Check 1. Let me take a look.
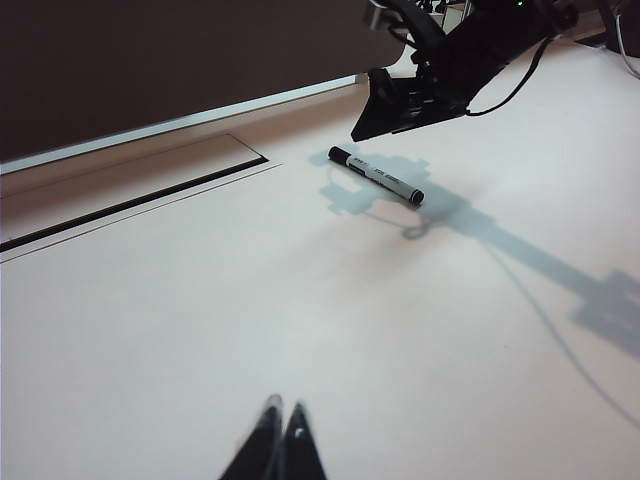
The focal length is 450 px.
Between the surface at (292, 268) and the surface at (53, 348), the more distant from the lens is the surface at (292, 268).
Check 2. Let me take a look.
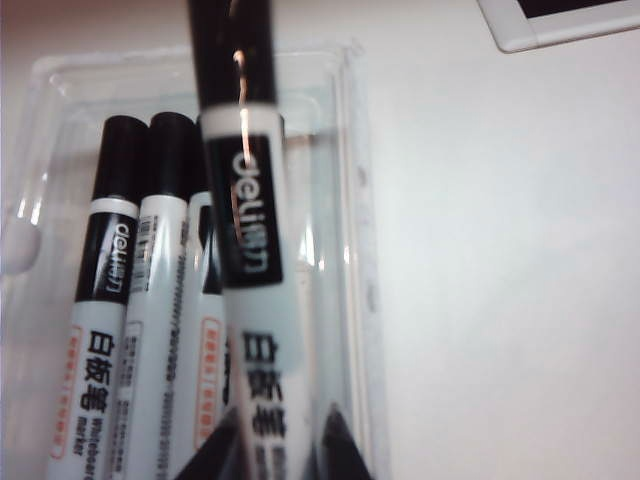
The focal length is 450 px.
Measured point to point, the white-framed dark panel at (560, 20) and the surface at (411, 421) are 16.0 cm apart.
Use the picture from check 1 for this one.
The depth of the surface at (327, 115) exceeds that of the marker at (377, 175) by 15.4 cm.
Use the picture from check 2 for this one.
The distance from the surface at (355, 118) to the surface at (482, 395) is 10.3 cm.
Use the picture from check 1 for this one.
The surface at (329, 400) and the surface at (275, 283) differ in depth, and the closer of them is the surface at (329, 400).
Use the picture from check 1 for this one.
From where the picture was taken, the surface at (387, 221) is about 48.9 cm away.
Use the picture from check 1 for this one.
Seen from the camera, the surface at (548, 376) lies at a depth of 34.1 cm.
